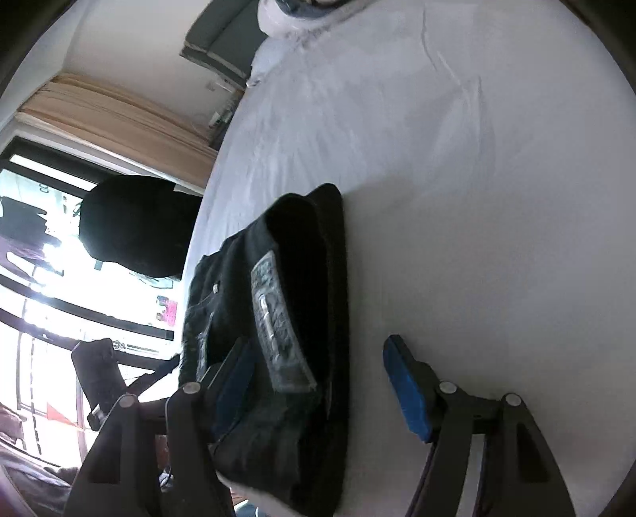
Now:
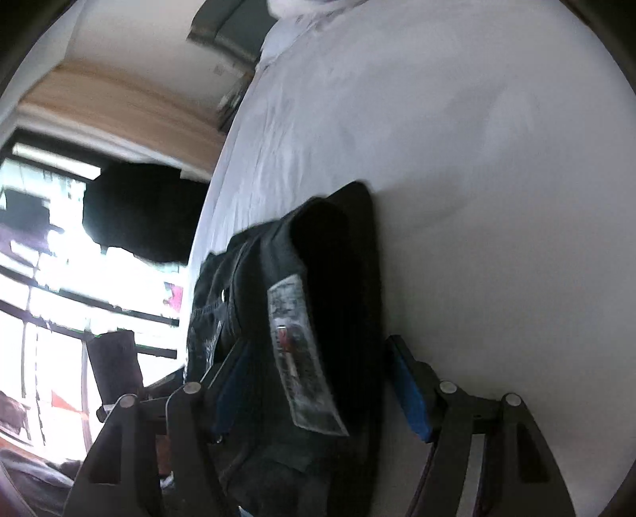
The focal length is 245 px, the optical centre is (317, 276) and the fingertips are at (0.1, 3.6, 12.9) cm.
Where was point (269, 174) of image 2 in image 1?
[257, 185]
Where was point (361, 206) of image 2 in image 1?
[332, 204]
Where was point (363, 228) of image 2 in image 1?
[333, 223]
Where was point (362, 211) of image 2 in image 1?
[332, 210]
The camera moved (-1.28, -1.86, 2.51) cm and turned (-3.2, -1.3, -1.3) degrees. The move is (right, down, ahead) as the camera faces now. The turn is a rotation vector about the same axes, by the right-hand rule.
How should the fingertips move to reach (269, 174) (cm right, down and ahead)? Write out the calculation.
In image 1: (257, 185)
Lens distortion: small
Corrected for the turn = (257, 185) rotated by (3.2, 1.3, 1.3) degrees = (264, 168)
Disparity in y = 168 − 174 = -6 px, too small to triangulate
Depth ≈ 31.5 cm
Right of the camera ≈ -6.7 cm
Down from the camera ≈ -14.2 cm
Offset = (right, down, depth) − fingertips = (-6.7, -14.2, 31.5) − (0.1, 3.6, 12.9) = (-6.8, -17.8, 18.6) cm
Between the fingers? no
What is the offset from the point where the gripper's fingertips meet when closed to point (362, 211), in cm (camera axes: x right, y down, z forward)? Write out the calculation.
In image 1: (332, 210)
Lens distortion: too large to triangulate
Depth ≈ 15.3 cm
Right of the camera ≈ 2.9 cm
Down from the camera ≈ -4.2 cm
Offset = (right, down, depth) − fingertips = (2.9, -4.2, 15.3) − (0.1, 3.6, 12.9) = (2.8, -7.8, 2.4) cm
Between the fingers? no
